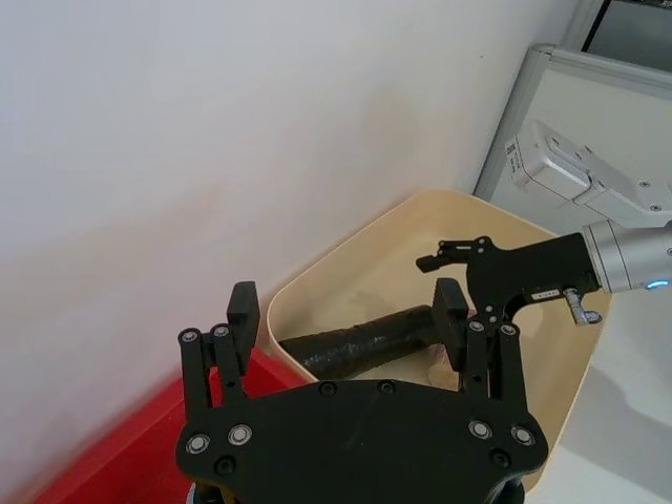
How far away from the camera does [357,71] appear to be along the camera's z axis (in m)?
0.336

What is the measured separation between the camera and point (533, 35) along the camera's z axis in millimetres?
715

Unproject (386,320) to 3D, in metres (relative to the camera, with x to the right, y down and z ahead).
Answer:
(0.054, 0.070, 0.431)

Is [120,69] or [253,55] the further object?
[253,55]

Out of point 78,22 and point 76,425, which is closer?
point 78,22

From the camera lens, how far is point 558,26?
2.720 feet

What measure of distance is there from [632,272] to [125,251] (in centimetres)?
34.1

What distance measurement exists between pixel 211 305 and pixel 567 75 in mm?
747

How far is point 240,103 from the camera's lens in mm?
251

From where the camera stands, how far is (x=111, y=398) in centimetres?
27.7

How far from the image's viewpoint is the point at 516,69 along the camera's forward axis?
72.1 centimetres

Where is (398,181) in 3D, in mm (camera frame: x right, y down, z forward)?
(79, -91, 518)

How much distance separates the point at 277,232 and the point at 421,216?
29.8 centimetres

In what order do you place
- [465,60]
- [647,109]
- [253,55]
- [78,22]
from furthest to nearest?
[647,109] > [465,60] > [253,55] > [78,22]

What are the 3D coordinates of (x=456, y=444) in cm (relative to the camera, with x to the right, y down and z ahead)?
(2.9, 4.6, 9.9)

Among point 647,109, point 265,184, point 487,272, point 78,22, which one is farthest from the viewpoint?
point 647,109

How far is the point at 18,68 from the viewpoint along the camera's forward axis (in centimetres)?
15.4

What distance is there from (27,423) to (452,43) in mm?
507

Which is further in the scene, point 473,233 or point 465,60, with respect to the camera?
point 473,233

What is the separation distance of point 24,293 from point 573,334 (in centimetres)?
51.5

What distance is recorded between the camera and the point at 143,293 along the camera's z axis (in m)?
0.257

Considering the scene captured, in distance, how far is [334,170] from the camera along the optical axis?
0.378m

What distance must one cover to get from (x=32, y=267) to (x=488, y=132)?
0.757m
